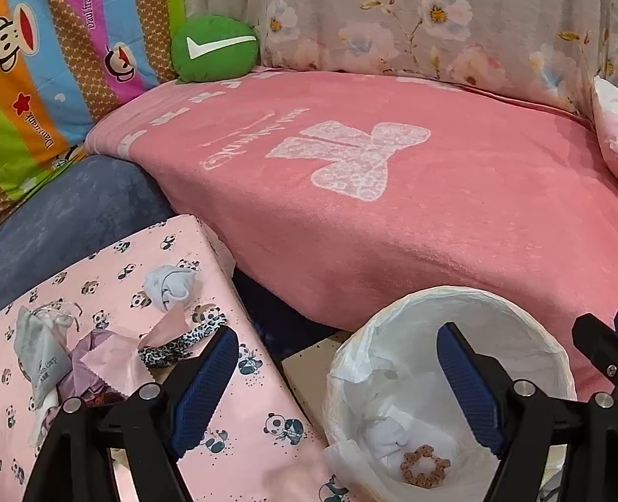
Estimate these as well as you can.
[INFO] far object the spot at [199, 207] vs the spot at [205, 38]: spot at [205, 38]
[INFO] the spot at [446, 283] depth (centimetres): 33.2
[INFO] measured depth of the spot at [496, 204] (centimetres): 35.8
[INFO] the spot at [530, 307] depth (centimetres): 27.4
